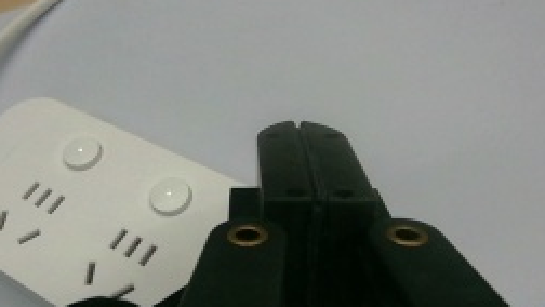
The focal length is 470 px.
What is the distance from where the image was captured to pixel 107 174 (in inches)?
6.88

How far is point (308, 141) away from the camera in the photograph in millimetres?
109

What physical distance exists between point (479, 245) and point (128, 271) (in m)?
0.132

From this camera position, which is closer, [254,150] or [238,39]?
[254,150]

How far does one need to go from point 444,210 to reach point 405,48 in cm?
10.1

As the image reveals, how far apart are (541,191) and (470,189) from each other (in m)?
0.029

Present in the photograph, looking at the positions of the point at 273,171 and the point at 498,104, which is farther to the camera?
the point at 498,104

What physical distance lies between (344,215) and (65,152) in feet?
0.438

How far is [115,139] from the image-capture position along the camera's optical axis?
0.185 metres

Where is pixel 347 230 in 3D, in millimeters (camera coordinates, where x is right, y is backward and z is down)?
(13, -84, 14)

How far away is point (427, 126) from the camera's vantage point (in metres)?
0.222

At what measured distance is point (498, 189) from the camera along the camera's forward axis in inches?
7.82

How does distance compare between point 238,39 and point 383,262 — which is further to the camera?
point 238,39

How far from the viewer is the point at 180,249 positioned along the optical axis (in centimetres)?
15.4

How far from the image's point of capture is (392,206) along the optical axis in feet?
0.645

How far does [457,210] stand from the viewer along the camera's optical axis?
7.61 inches

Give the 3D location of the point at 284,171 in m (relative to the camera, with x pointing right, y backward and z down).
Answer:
(0.002, -0.094, 0.004)

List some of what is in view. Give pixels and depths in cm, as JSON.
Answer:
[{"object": "button", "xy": [171, 195], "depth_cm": 16.5}]
